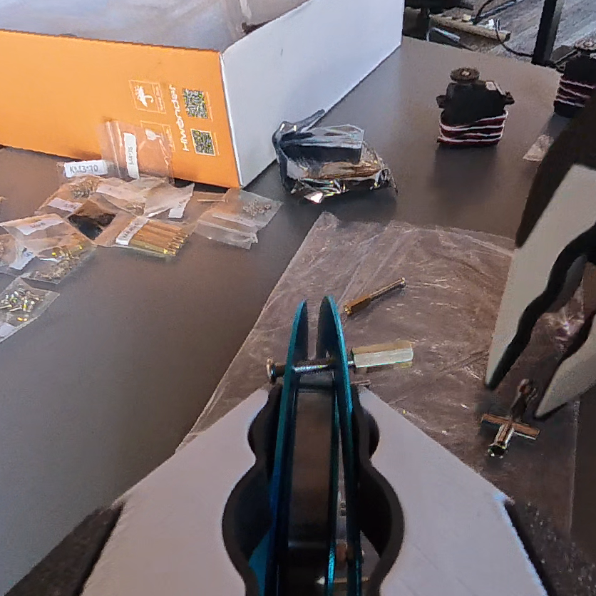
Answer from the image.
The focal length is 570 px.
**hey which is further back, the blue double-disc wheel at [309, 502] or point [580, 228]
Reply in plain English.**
Of the blue double-disc wheel at [309, 502] and point [580, 228], the more remote from the camera is point [580, 228].

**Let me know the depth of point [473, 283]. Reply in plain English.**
In this image, the depth of point [473, 283] is roughly 13.7in.

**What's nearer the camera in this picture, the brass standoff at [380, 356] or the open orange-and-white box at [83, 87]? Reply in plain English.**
Measured from the camera, the closer of the brass standoff at [380, 356] and the open orange-and-white box at [83, 87] is the brass standoff.

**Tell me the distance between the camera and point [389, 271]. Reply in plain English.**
Point [389, 271] is at a depth of 14.2in.

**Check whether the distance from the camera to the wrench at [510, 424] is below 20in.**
yes

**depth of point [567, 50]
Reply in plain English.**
The photo places point [567, 50] at a depth of 112.6in.

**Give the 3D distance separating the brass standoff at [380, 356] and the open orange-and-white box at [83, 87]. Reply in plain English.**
Straight-line distance, the brass standoff at [380, 356] to the open orange-and-white box at [83, 87]: 12.1in.

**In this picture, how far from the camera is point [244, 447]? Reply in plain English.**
The photo places point [244, 447] at a depth of 4.1in.

